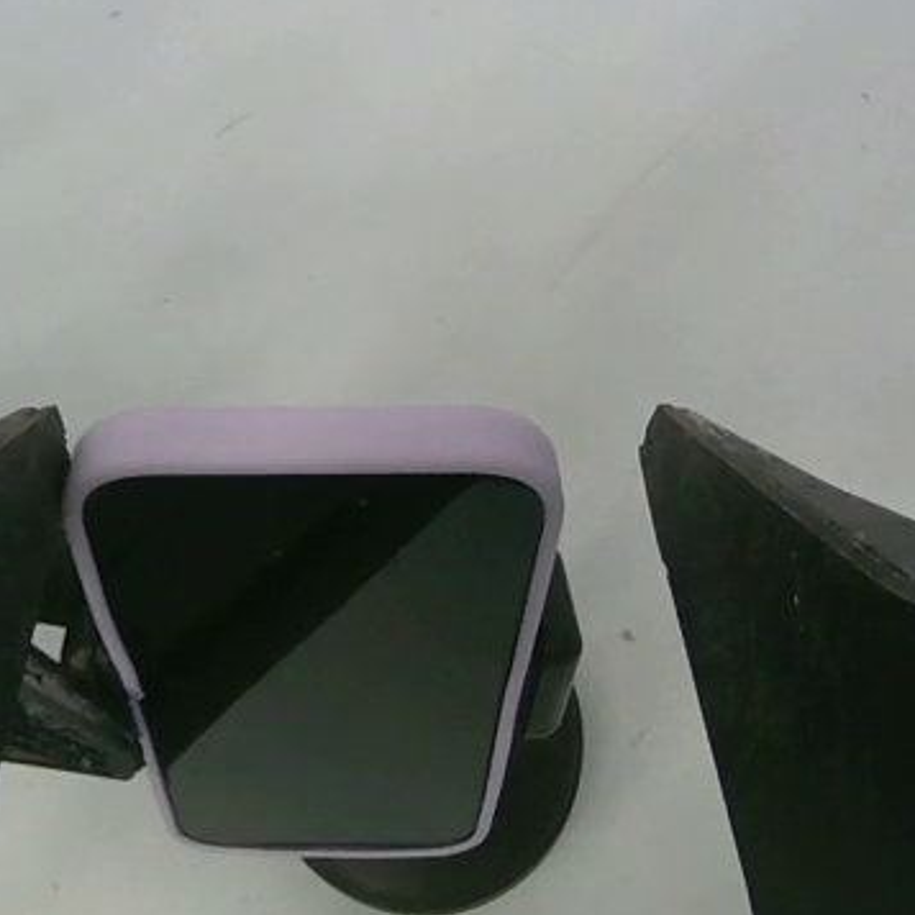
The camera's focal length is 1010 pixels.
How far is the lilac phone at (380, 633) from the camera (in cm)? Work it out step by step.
Real span ≈ 7.3 cm
Endpoints: (98, 633), (534, 633)
Span in the image = 534 - 98 = 436 px
Depth = focal length * real span / span in the image = 1010 * 7.3 / 436 = 16.9 cm
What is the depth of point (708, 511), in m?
0.124
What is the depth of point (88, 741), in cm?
17.8
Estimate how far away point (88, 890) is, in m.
0.333
